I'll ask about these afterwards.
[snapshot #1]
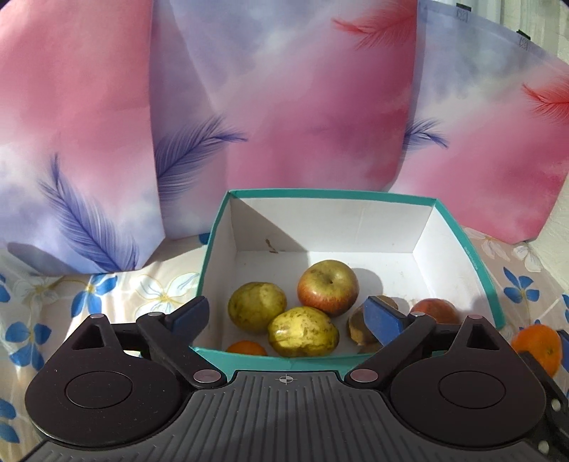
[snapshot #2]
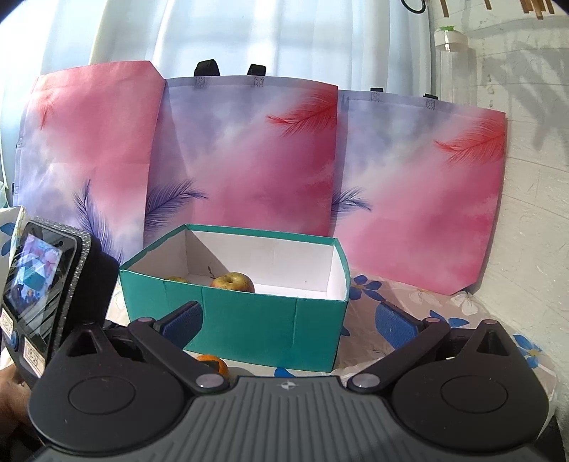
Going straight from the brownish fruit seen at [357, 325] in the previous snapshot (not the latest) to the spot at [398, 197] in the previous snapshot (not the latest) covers 17.1 centimetres.
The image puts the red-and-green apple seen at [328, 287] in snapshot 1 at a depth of 27.4 centimetres.
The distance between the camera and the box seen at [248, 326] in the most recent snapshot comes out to 28.1 centimetres.
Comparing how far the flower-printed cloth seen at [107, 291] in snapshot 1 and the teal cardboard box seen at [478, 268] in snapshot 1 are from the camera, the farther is the flower-printed cloth.
